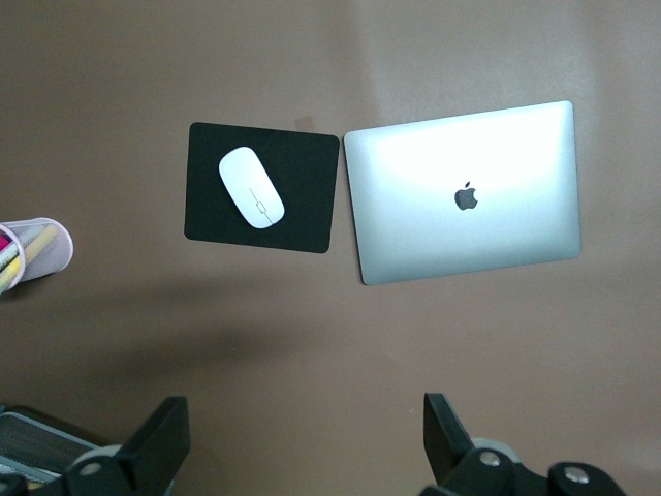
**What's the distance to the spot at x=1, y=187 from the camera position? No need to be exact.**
Approximately 56 cm.

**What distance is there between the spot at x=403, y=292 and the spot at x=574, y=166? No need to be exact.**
Close to 28 cm.

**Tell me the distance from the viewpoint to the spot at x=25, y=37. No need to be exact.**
Around 53 cm.

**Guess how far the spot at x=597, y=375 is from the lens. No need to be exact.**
About 57 cm from the camera.

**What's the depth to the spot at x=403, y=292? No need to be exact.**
It's about 57 cm away.

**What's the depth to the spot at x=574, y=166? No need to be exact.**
Maybe 53 cm.

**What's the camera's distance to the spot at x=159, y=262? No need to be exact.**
It's roughly 57 cm from the lens.

